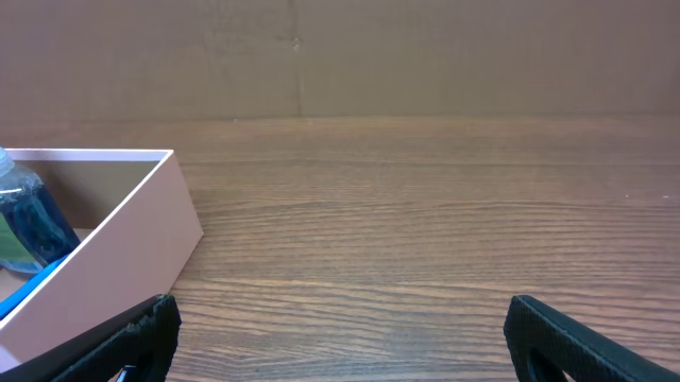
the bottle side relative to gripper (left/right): left
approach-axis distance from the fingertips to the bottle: 18 cm
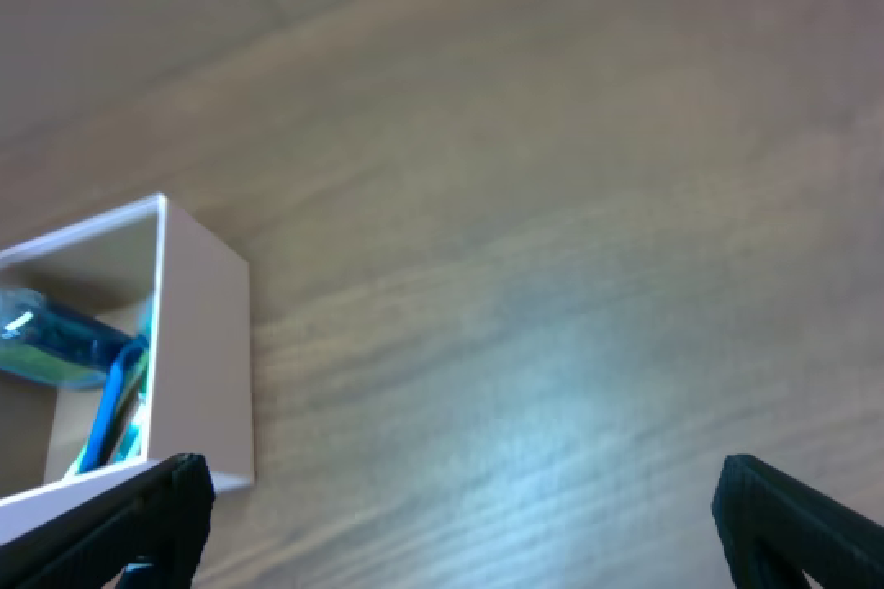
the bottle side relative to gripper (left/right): left
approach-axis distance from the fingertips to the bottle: 24 cm
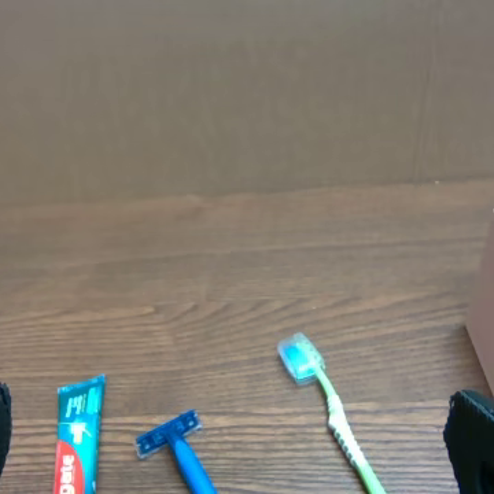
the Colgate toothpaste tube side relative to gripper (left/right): left
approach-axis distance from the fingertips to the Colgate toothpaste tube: 14 cm
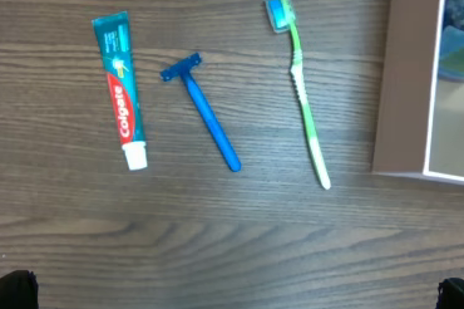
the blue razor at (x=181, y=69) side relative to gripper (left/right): left
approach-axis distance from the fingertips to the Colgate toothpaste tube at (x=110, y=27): 32 cm
